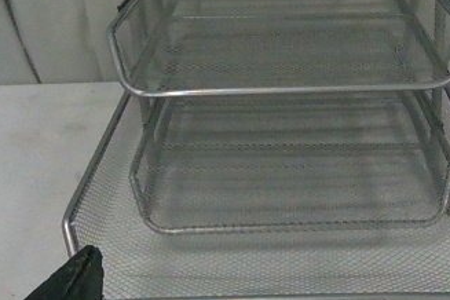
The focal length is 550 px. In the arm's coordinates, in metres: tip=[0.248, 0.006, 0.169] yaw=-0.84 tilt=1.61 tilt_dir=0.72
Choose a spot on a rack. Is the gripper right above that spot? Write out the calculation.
Rack: pixel (288, 299)
Where the gripper would land: below the image
Offset right in the image ≈ 0.002 m
Offset up in the image ≈ 0.150 m
Image right, in the arm's axes = (cos(yaw), sin(yaw)) = (cos(-0.84), sin(-0.84)) = (0.667, -0.745)
Image up, in the arm's axes = (-sin(yaw), cos(yaw)) = (0.745, 0.667)
Move = offset right · image right + offset up · image up = 0.002 · (0.667, -0.745) + 0.150 · (0.745, 0.667) = (0.113, 0.099) m
Goal = tip + move = (0.248, 0.006) + (0.113, 0.099) = (0.361, 0.105) m
Length of the move = √(0.113² + 0.099²) = 0.150 m
Lined up (within 0.02 m)? 0.150 ≥ 0.02, so no
